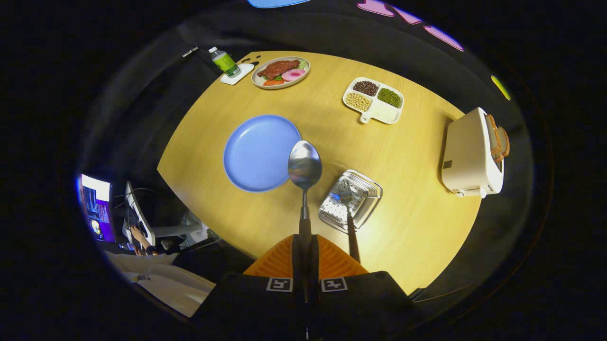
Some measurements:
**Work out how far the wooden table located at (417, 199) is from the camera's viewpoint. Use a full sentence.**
The distance from the camera to the wooden table located at (417, 199) comes out to 11 inches.

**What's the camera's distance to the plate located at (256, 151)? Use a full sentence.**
The camera is separated from the plate located at (256, 151) by 14 inches.

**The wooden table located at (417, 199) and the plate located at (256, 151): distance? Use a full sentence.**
The 3D distance between the wooden table located at (417, 199) and the plate located at (256, 151) comes to 16 inches.

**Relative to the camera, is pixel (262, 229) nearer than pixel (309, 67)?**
yes

